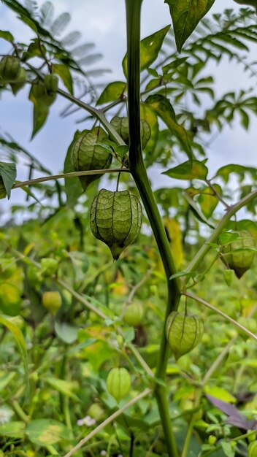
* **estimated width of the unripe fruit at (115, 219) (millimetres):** 24
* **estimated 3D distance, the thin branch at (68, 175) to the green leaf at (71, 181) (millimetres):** 74
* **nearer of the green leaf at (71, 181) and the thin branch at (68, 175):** thin branch
